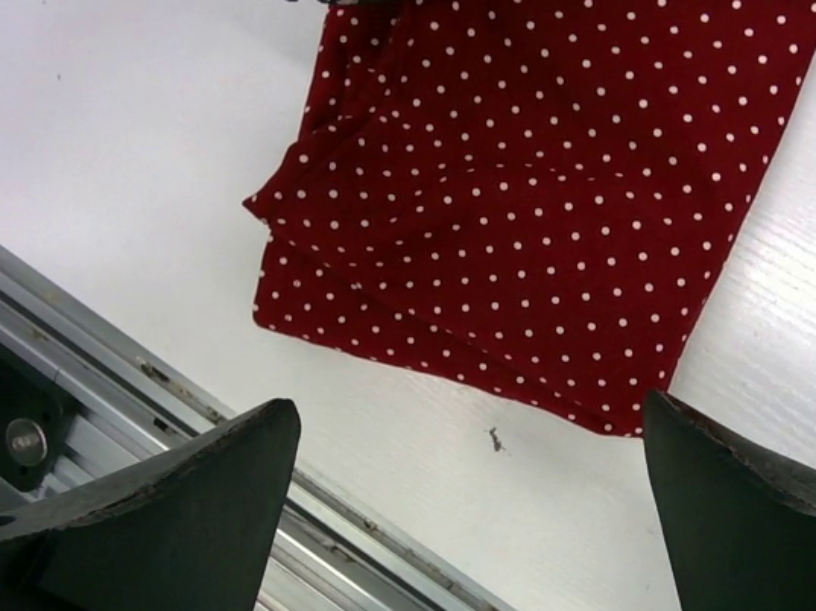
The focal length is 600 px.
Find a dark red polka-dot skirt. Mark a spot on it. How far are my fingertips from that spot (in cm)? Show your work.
Where the fingertips would meet: pixel (468, 410), depth ≈ 14.9 cm
Dark red polka-dot skirt: pixel (505, 205), depth ≈ 26.2 cm
Forward = object depth − fingertip depth = 26.2 − 14.9 = 11.3 cm
Right of the fingertips ≈ 1.2 cm
Down from the fingertips ≈ -7.4 cm
Distance = √(forward² + right² + down²) = √(11.3² + 1.2² + (-7.4)²) = 13.6 cm
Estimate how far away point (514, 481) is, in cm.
29.7
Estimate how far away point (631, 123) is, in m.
0.248
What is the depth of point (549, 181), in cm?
25.9
